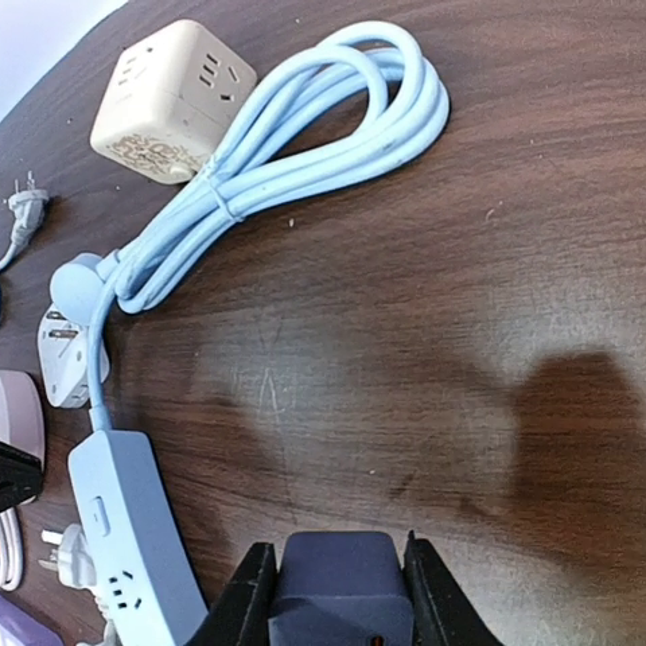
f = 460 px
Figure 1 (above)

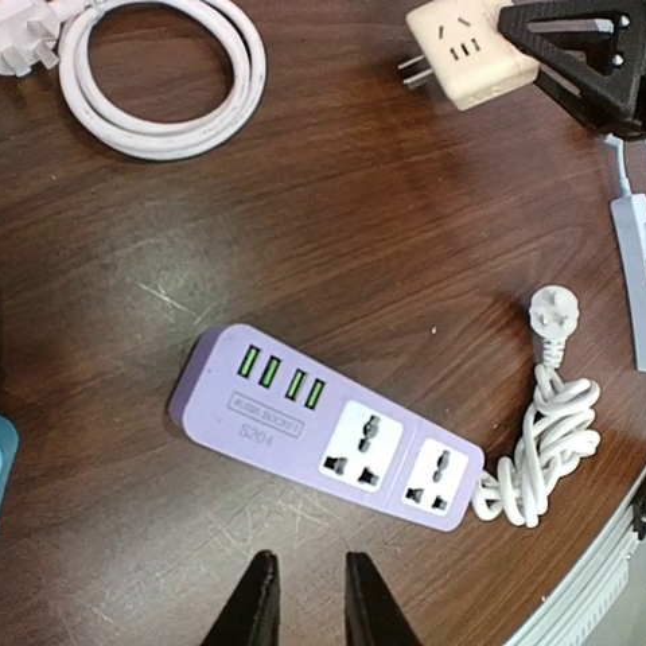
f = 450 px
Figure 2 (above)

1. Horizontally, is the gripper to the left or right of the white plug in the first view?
right
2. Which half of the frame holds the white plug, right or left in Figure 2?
right
